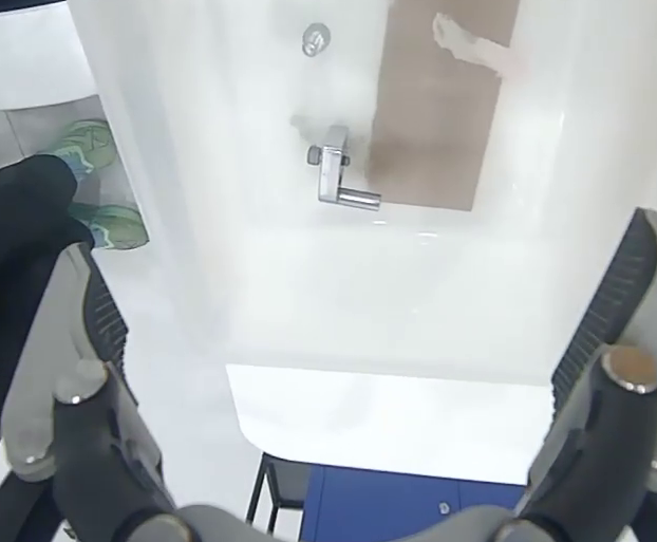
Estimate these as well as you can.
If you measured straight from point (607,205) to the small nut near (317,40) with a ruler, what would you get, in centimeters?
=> That's roughly 18.7 centimeters.
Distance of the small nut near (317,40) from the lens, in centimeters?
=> About 23.9 centimeters.
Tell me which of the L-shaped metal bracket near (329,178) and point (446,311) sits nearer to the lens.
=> Pretty sure it's the L-shaped metal bracket near (329,178).
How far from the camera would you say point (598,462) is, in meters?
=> I'd estimate 0.071 meters.
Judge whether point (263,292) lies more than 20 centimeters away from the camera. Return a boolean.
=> true
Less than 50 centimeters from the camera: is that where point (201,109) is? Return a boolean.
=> true
